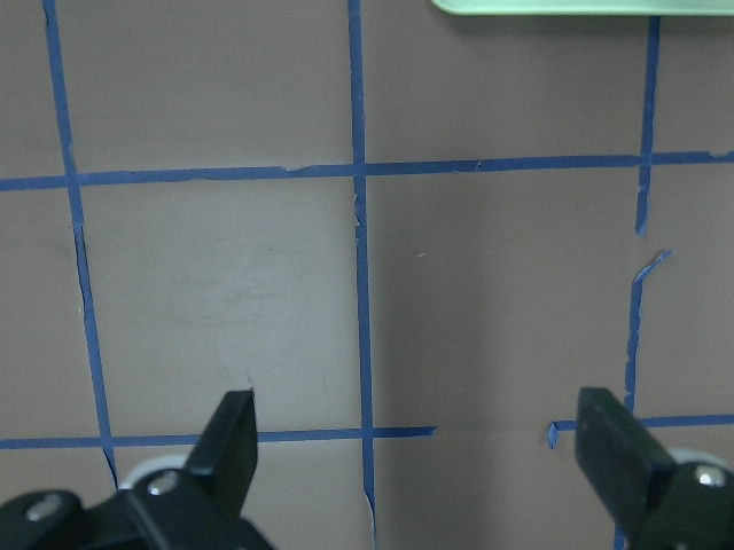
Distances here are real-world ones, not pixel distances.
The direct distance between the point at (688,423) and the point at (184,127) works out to 51 centimeters.
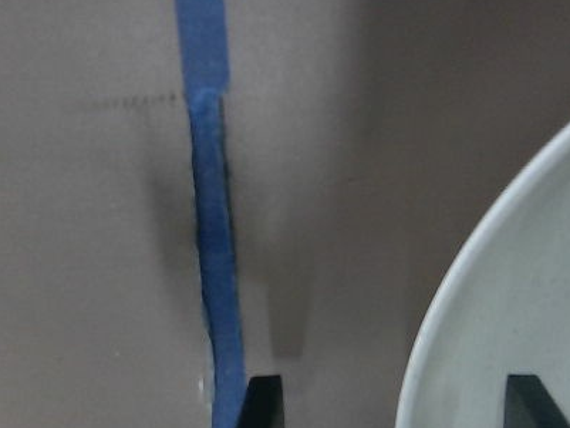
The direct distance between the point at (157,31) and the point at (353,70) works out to 4 centimeters.
